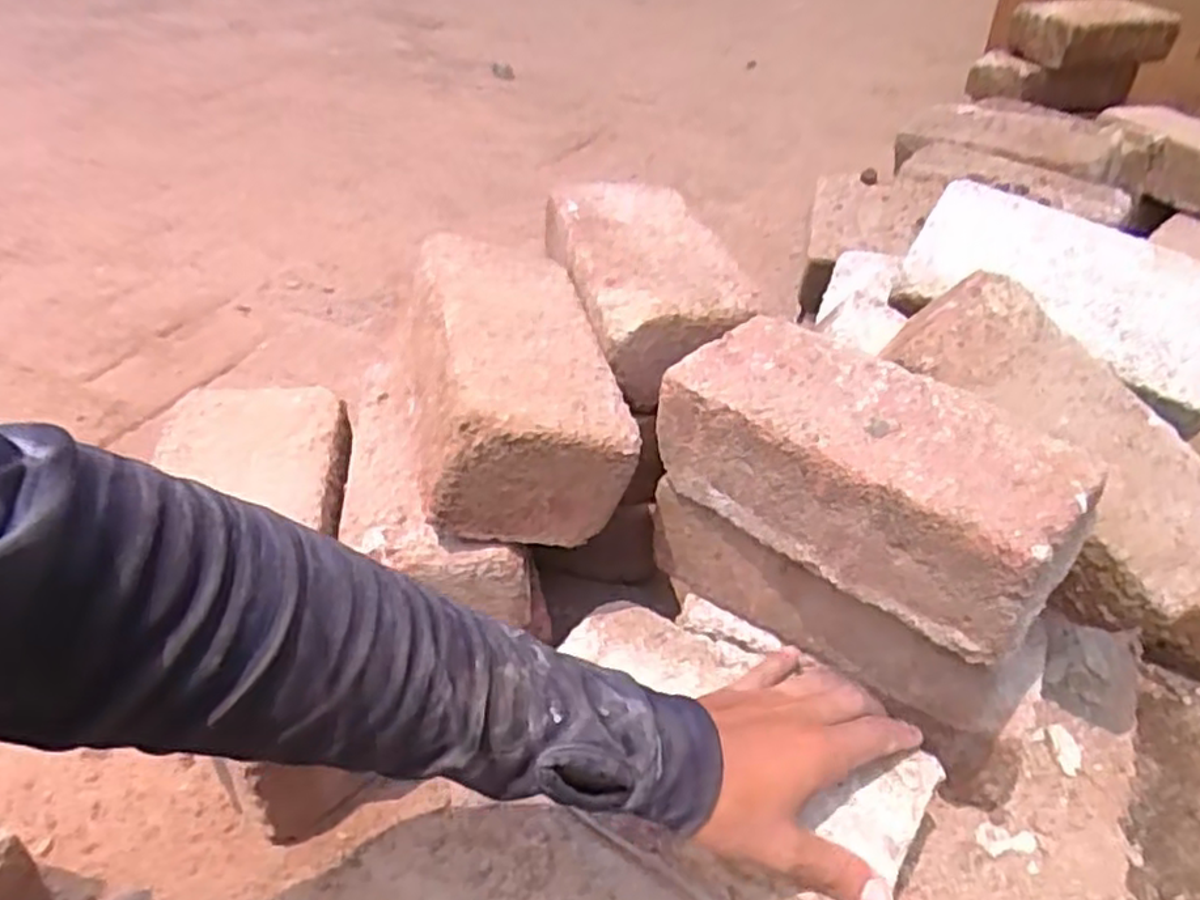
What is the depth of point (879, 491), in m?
0.414
